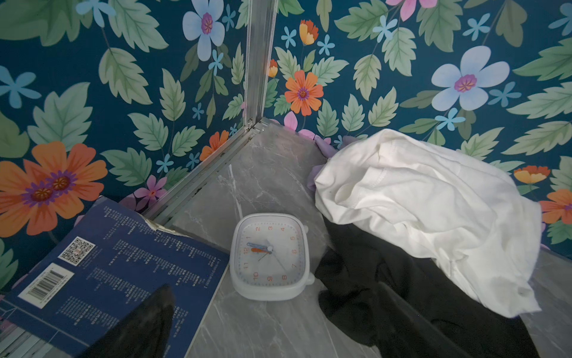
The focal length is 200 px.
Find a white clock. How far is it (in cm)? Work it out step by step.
Pixel: (271, 275)
Endpoints: (230, 257), (308, 257)
Span in pixels = 308 - 230 = 78 px
Actual span ≈ 9.1 cm
Distance from the camera = focal length · actual span / span in pixels = 200 · 9.1 / 78 = 23.3 cm
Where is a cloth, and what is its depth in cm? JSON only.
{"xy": [426, 322], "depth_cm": 6.7}
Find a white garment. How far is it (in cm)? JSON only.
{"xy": [433, 200], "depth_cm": 23.4}
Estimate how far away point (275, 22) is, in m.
0.39
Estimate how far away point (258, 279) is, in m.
0.22
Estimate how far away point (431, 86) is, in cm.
34.1
